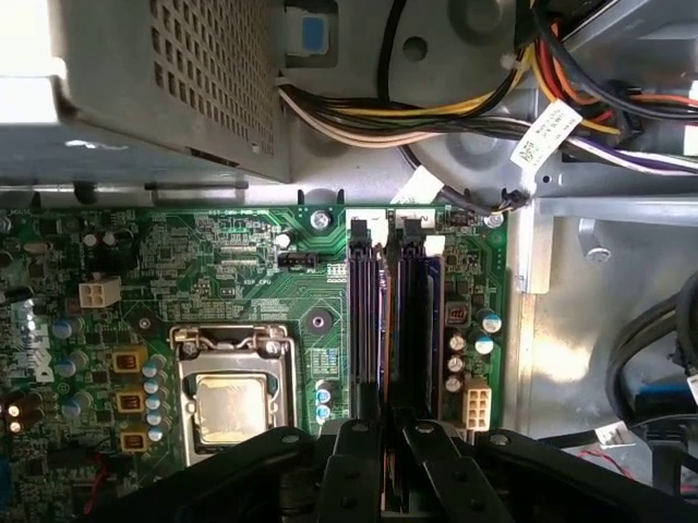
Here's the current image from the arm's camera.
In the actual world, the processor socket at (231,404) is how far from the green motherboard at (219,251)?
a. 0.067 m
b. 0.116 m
a
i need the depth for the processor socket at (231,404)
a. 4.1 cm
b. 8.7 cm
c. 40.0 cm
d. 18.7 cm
d
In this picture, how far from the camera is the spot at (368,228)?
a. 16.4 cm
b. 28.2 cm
a
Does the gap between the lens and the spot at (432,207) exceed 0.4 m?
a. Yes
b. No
b
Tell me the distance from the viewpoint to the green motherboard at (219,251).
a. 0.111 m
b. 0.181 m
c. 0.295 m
b
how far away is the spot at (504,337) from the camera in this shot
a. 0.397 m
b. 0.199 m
b
